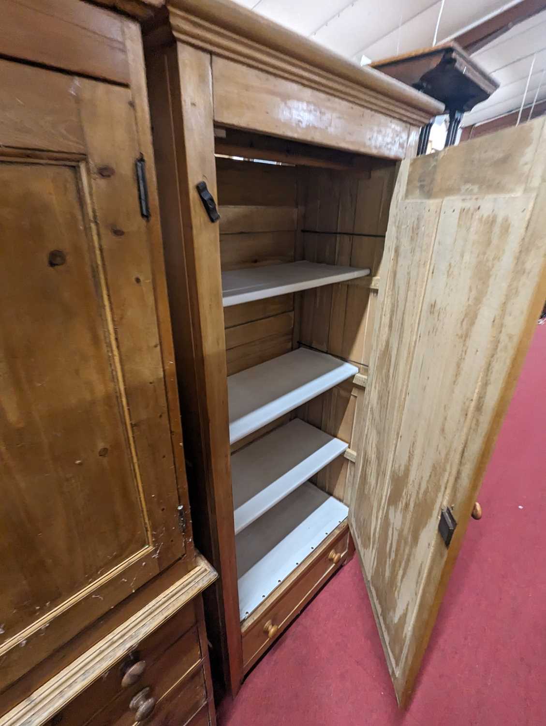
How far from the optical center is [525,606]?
1.49 metres

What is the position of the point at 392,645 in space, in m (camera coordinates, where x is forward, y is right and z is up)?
(1.13, 0.41, -0.96)

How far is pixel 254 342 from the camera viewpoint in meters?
1.36

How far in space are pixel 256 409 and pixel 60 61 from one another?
2.87 ft

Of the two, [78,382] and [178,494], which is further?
[178,494]

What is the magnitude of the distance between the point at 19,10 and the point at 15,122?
107mm

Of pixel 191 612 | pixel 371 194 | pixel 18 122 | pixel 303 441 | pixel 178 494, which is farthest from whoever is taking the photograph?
pixel 303 441

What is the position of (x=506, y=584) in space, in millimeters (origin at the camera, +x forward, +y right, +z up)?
(1578, 1107, -1049)

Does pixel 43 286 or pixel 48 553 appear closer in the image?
pixel 43 286

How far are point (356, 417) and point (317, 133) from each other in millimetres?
1028

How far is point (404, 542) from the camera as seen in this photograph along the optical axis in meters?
1.02

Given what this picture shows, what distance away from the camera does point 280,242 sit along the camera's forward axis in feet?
4.28

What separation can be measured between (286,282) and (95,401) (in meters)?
0.62

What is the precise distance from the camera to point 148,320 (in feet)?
1.76

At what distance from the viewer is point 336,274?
1.09m

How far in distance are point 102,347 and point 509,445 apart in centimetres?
289

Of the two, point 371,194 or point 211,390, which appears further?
point 371,194

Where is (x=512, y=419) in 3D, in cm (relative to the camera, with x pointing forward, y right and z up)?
(273, 197, -47)

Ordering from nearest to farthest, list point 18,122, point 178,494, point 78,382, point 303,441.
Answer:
point 18,122
point 78,382
point 178,494
point 303,441

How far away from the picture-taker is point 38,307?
43cm

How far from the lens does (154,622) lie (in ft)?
2.24

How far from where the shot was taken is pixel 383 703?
1.18 m

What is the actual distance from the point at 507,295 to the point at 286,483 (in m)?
0.95
